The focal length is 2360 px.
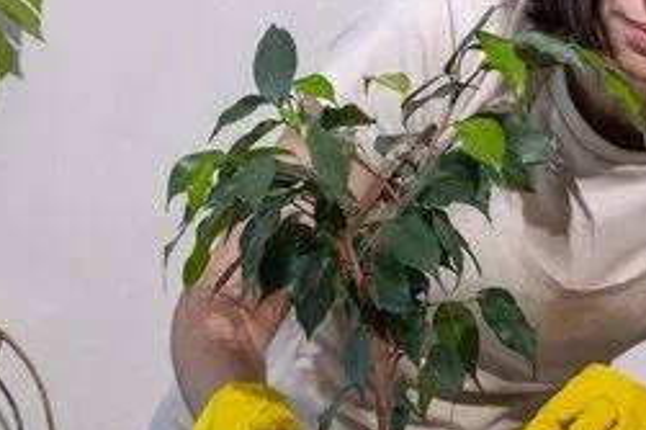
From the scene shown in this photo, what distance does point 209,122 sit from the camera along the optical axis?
8.95 ft

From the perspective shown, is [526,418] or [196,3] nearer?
[526,418]

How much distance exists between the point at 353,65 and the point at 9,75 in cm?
111

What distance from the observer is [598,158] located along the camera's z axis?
69.4 inches

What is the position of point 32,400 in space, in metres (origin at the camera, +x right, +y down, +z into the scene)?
(-0.33, 0.21, 2.73)

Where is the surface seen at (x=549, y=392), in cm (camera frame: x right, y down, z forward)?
(19, 15, 195)

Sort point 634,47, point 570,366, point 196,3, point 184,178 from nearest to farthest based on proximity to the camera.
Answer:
point 184,178 → point 634,47 → point 570,366 → point 196,3

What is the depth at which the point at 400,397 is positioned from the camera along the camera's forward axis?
1475mm

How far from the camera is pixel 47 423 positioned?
106 inches

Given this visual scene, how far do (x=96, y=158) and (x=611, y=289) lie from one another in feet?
3.35

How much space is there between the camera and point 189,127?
107 inches

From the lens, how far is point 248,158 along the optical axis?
1363mm

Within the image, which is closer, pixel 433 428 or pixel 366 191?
pixel 366 191

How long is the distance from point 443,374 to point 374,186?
0.12m

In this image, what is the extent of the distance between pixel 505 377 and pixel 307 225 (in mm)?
525

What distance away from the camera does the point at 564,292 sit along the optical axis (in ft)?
5.90

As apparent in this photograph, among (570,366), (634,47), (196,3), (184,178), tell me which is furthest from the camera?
(196,3)

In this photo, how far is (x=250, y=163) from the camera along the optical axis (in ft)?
4.35

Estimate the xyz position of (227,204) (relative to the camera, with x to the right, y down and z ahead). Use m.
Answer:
(-0.05, -0.01, 1.36)

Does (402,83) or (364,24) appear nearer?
(402,83)

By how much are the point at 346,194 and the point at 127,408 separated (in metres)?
1.39

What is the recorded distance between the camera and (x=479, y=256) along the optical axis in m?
1.76

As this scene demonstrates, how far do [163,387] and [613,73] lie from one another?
1337mm
